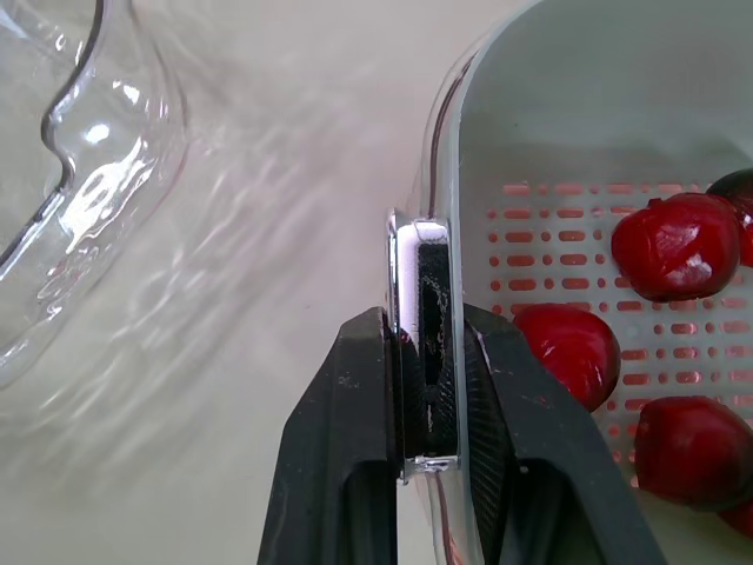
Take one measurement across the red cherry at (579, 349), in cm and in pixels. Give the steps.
Real size: about 3.2 cm
Edge pixels: (535, 305), (615, 385)
Apparent size = sqrt((615 - 535)^2 + (385 - 305)^2) = 113 px
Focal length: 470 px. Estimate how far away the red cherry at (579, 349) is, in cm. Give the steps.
Distance from the camera = focal length * real size / apparent size = 470 * 3.2 / 113 = 13.3 cm
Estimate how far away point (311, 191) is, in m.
0.168
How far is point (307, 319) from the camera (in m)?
0.165
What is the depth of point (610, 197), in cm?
15.8
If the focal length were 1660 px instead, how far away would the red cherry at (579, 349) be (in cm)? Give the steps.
Distance from the camera = focal length * real size / apparent size = 1660 * 3.2 / 113 = 47.0 cm
